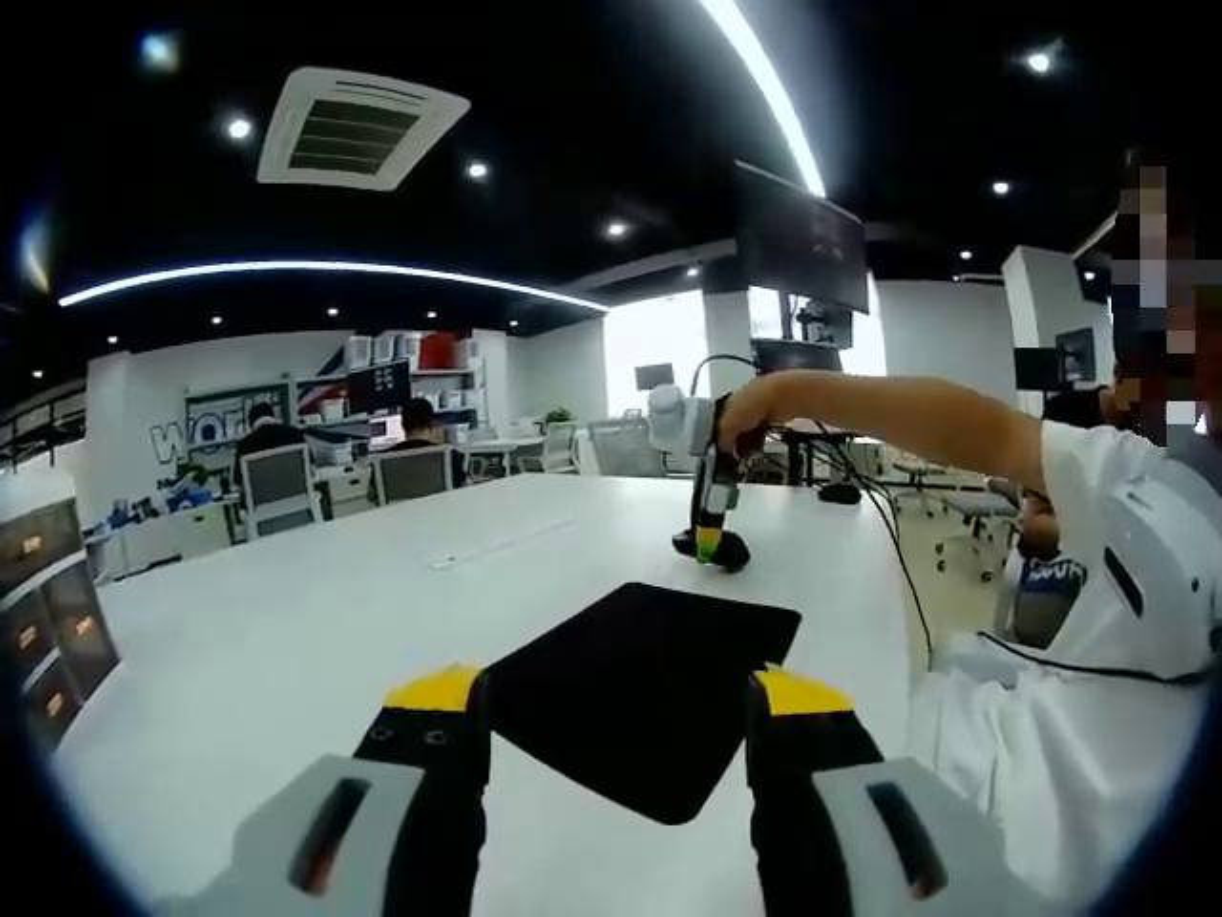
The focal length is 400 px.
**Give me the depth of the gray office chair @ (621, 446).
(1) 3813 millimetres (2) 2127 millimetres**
(2)

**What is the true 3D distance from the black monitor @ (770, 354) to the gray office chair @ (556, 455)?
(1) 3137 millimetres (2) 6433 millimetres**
(1)

